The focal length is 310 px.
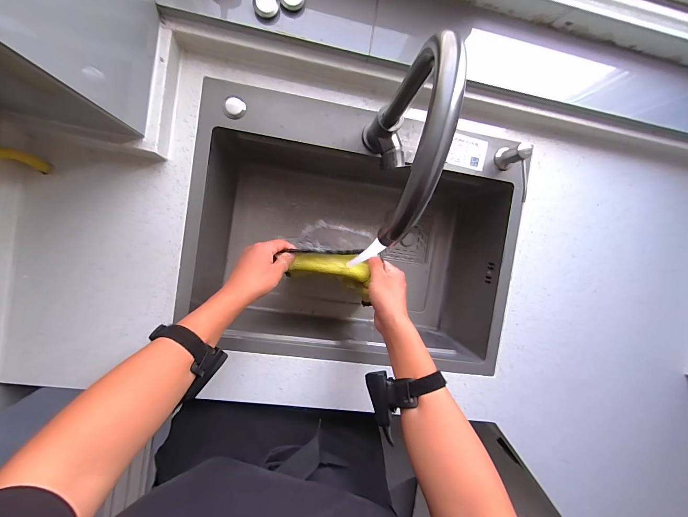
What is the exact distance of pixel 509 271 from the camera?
596 mm

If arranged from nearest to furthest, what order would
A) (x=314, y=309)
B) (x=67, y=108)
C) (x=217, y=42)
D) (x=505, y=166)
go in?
(x=67, y=108)
(x=217, y=42)
(x=505, y=166)
(x=314, y=309)

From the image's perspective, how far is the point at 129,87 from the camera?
49.2 cm

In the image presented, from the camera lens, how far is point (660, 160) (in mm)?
622

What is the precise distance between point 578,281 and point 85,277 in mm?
904

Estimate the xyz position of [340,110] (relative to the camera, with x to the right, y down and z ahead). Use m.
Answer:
(-0.006, -0.258, 0.539)

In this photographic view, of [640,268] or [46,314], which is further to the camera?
[640,268]

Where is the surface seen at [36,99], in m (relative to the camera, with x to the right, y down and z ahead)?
(-0.422, -0.219, 0.424)

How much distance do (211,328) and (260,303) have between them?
324mm

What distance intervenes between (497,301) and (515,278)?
0.06 meters

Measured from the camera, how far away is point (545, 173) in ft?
1.96

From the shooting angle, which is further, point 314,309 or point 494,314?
point 314,309

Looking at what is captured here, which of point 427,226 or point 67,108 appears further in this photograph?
point 427,226

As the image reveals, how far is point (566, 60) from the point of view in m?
0.94

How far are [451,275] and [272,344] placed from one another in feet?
1.55

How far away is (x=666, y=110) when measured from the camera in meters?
0.73

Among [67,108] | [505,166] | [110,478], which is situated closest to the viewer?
[110,478]

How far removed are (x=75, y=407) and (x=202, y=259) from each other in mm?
292

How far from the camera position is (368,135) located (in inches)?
21.27

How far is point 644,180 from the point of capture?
61.7 centimetres

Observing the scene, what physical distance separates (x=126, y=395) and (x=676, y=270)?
38.56 inches

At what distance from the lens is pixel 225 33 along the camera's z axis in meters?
0.47

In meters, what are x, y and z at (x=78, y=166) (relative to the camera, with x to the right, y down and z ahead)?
(-0.427, -0.147, 0.495)
